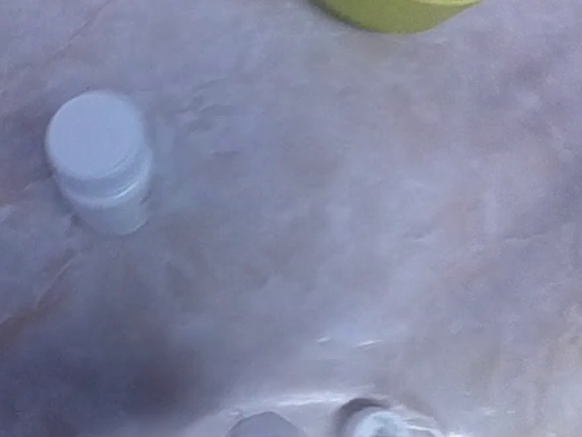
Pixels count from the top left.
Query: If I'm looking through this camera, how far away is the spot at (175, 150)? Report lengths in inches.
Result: 7.5in.
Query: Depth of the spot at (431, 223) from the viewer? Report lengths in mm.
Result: 210mm.
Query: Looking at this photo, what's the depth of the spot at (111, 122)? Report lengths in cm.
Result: 12.7cm.
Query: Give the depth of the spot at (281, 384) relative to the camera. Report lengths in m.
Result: 0.172m.
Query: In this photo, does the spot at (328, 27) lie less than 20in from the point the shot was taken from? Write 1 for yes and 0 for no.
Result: 1
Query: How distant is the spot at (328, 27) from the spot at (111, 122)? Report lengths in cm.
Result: 14.6cm.
